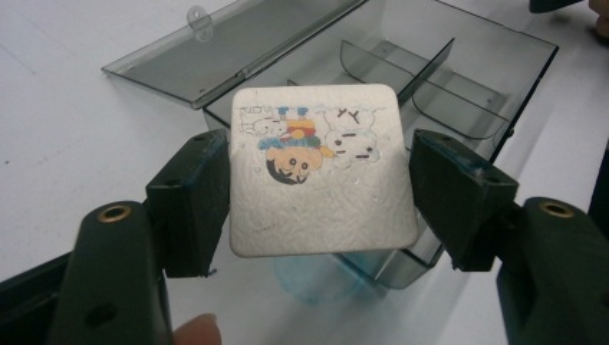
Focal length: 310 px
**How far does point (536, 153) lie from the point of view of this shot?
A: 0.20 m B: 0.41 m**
A

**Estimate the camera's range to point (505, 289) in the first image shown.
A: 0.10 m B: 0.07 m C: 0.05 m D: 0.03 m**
B

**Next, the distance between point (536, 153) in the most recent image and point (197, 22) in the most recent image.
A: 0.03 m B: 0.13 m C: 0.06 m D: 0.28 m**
D

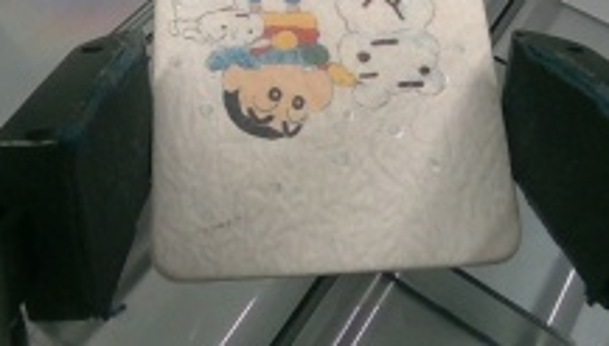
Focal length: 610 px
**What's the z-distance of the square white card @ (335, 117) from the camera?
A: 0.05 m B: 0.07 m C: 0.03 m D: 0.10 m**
D

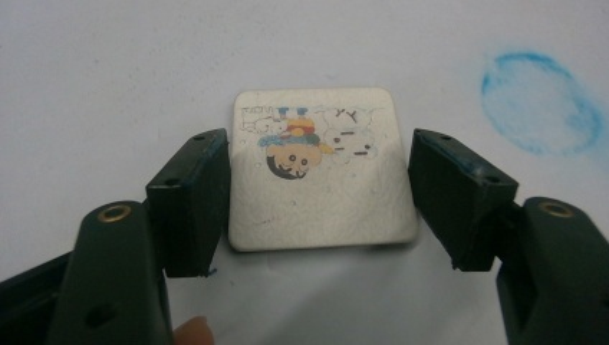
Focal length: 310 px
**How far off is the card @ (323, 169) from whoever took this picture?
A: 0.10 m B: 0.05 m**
A

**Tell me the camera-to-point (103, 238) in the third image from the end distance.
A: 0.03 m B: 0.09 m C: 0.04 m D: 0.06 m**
D

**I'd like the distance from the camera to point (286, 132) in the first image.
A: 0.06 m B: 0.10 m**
B

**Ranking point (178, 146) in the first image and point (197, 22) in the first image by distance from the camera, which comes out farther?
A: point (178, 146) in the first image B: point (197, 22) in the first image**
B

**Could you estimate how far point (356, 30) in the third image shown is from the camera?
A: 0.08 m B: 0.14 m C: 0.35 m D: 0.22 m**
B

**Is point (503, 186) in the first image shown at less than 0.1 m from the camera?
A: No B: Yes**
B

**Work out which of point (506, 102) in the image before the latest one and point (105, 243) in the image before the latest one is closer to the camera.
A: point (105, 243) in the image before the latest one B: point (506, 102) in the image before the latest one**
A

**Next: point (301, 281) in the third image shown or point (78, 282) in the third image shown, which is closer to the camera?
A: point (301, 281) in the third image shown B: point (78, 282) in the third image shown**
B

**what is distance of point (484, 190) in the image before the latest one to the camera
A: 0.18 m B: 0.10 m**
B

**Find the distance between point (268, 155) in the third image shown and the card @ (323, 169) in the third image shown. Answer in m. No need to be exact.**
0.02 m.

